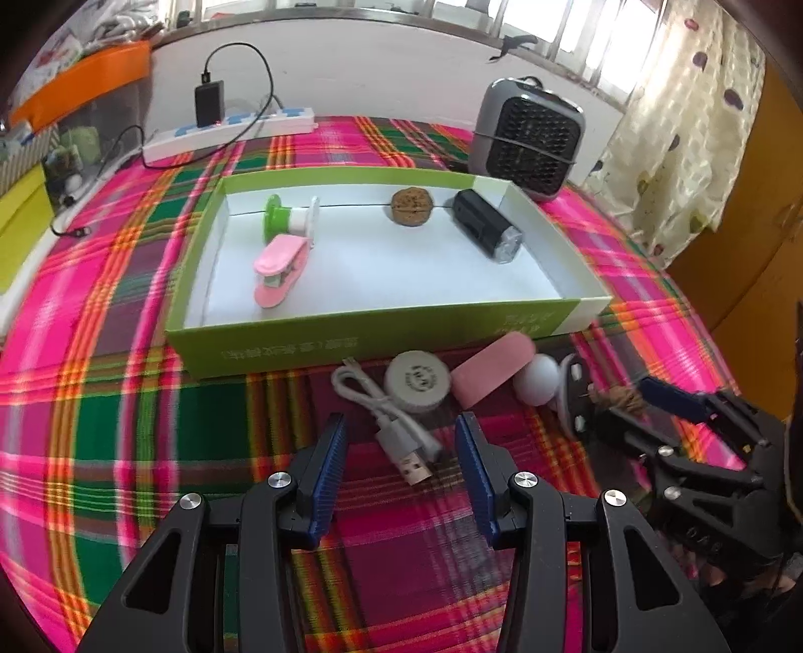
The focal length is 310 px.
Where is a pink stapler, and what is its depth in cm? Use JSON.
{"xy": [278, 271], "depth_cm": 13.6}
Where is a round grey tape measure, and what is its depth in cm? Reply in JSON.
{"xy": [421, 382], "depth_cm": 12.6}
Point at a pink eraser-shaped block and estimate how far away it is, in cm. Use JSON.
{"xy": [489, 374], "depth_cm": 13.0}
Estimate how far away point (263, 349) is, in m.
0.117
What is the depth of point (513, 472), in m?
0.082
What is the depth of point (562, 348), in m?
0.178
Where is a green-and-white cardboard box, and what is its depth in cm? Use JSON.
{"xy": [351, 341], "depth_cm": 12.8}
